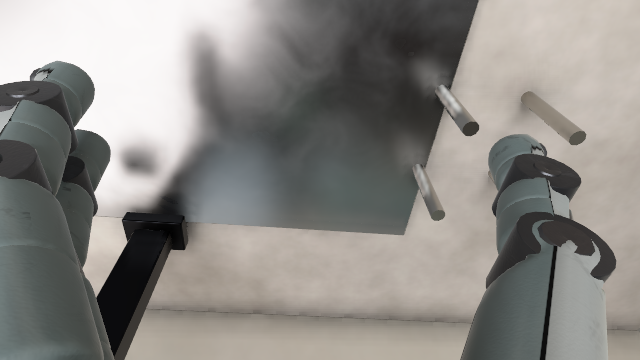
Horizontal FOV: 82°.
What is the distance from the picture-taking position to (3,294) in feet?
0.146

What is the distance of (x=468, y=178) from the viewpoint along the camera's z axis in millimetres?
377

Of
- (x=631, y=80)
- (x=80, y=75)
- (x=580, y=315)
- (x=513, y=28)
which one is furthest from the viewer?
(x=631, y=80)

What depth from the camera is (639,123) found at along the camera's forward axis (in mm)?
345

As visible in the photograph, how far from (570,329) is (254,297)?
454 mm

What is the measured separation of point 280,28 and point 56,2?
0.164 metres

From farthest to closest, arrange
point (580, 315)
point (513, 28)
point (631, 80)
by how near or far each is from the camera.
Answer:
1. point (631, 80)
2. point (513, 28)
3. point (580, 315)

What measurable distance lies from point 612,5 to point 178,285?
514mm

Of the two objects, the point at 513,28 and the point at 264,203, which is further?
the point at 264,203

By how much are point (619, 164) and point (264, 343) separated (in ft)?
1.445

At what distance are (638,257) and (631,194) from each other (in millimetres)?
113

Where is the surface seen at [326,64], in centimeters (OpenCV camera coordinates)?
(0.5, -9.4, 30.2)

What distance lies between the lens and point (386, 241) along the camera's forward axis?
16.76 inches

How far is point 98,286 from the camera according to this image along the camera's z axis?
0.459 metres

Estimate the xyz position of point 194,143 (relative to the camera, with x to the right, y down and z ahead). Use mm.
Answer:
(-116, -34, 341)

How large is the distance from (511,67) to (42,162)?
334 mm

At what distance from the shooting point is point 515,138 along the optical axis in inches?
4.93

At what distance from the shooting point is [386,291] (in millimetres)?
477

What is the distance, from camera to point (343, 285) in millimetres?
469

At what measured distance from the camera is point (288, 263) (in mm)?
443

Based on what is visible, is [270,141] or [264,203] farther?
[264,203]

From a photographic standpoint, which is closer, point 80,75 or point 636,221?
point 80,75

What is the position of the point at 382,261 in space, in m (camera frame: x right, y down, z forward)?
(0.075, 0.098, 0.445)
